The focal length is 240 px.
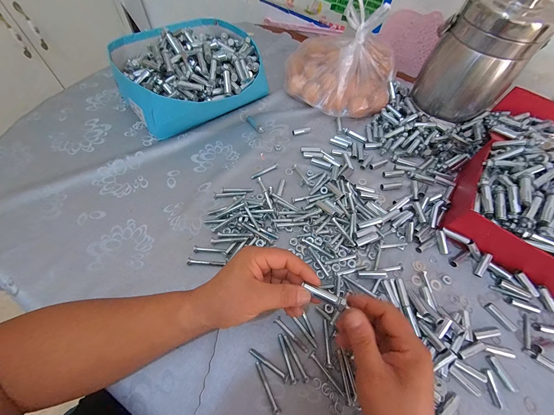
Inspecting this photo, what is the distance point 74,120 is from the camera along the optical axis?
1.581 feet

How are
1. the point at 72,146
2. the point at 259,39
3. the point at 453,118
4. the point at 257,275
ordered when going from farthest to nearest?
the point at 259,39 > the point at 453,118 > the point at 72,146 > the point at 257,275

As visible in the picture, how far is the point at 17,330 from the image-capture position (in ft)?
0.767

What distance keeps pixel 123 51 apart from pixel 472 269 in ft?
2.514

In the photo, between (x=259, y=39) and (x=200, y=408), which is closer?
(x=200, y=408)

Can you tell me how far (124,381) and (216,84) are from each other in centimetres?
46.4

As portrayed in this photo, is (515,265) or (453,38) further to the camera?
(453,38)

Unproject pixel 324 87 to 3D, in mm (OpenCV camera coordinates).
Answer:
(103, -262, 517)

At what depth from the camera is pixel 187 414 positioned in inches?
10.46

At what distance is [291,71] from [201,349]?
22.48 inches

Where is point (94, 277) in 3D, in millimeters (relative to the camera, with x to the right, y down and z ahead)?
(-255, 97, 332)

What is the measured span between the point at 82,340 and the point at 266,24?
924 mm

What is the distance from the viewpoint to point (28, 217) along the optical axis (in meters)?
0.367

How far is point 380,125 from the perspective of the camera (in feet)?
1.726

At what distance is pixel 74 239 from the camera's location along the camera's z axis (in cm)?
35.8

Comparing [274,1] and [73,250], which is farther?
[274,1]

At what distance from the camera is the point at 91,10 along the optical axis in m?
0.955

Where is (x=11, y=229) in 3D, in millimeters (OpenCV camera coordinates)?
(-399, 33, 358)

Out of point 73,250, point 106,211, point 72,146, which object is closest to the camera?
point 73,250

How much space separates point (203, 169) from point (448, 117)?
1.745ft

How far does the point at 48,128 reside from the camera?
465 mm

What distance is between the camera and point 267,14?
2.487 feet

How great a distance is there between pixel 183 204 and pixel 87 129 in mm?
270
